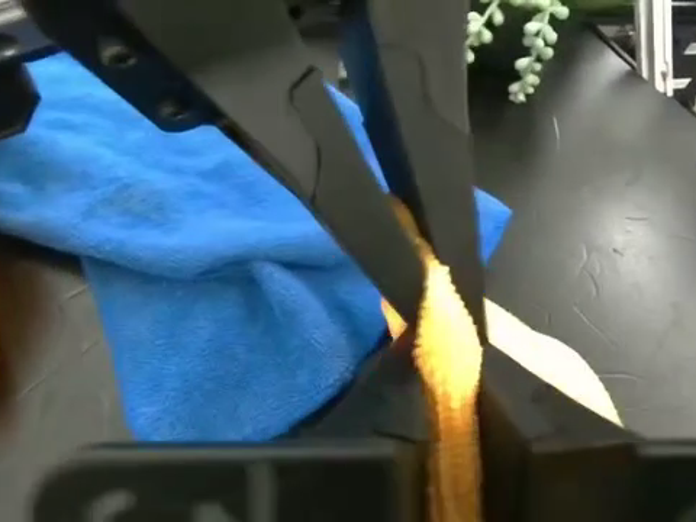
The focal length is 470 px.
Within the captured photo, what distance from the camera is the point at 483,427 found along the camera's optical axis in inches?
2.97

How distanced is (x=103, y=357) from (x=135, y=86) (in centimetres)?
12.0

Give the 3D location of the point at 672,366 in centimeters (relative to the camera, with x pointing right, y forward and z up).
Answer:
(15.0, 20.1, -4.9)

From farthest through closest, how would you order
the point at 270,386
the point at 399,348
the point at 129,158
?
the point at 129,158 → the point at 270,386 → the point at 399,348

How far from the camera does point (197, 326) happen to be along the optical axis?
0.186m

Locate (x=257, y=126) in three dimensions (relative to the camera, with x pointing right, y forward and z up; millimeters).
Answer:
(-14, 75, 21)

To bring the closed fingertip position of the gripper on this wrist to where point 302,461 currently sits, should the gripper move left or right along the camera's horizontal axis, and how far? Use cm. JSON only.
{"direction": "left", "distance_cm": 2.5}

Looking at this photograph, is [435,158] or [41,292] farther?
[41,292]

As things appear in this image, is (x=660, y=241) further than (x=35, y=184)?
Yes

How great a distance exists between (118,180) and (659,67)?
0.398m

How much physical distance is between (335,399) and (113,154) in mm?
154

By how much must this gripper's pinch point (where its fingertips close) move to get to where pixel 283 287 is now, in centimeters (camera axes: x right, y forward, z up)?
(-4.7, 8.2, 1.0)

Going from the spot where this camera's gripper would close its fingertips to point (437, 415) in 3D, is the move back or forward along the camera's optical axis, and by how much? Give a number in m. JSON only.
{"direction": "back", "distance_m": 0.031}

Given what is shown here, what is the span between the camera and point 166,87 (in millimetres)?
102

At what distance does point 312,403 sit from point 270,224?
3.11 inches

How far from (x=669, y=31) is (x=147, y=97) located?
16.58 inches

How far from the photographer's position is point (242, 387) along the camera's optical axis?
17.4 centimetres

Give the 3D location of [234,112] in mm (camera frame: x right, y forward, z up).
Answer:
(-17, 74, 23)

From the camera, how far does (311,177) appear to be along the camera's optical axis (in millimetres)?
77

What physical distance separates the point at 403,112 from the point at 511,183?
0.683ft

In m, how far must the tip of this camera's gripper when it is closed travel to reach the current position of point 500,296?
0.120

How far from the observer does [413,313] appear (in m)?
0.082

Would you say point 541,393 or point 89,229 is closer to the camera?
point 541,393

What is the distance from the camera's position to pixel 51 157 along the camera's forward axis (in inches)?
8.79

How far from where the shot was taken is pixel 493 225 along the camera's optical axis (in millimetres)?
219

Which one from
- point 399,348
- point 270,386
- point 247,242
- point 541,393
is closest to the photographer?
point 541,393

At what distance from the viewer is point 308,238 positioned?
0.203 metres
